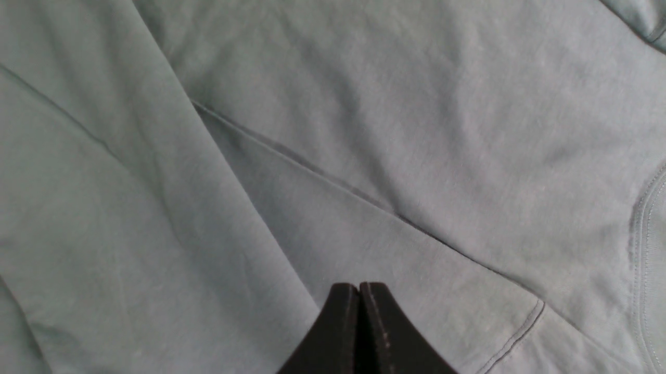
Estimate how far from the lens pixel column 293, row 245 is. [centimetres] Answer in a sentence.
It's 24.4 centimetres away.
Does pixel column 131, row 309 fall at a range of less than 14 centimetres from the camera? Write 1 for yes and 0 for no.
0
Give an estimate of the distance between pixel column 271, row 341 and pixel column 9, row 78. [centimetres] Answer in a sentence.
That's roughly 18.0 centimetres.
How far is pixel column 9, row 78 from where the picture was taken? [centimetres] Tell me briefly.
Looks like 22.7 centimetres.
